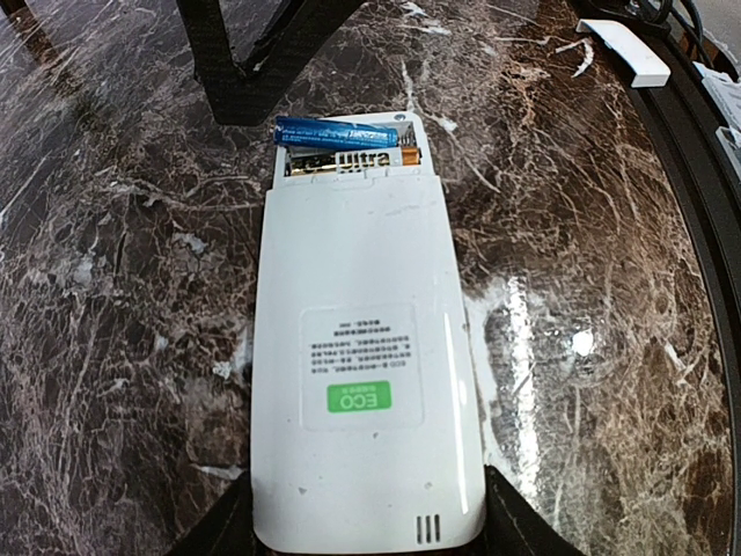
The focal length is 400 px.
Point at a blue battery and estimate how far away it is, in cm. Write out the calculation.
Position in the image: (296, 132)
Edge pixels: (274, 130), (397, 141)
Size in the image = sqrt((397 - 274)**2 + (141 - 130)**2) = 123 px
True size ~ 4.2 cm
Distance = focal length * true size / size in the image = 400 * 4.2 / 123 = 13.7 cm
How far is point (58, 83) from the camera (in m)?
0.198
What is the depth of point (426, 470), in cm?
8.1
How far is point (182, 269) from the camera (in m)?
0.129
